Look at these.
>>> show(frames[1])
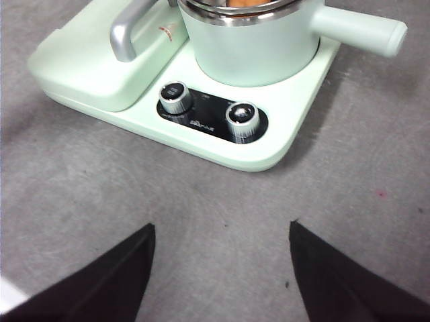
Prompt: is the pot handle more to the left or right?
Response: Right.

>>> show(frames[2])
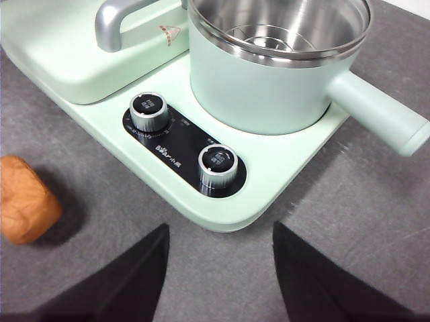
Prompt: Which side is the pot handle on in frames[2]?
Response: Right.

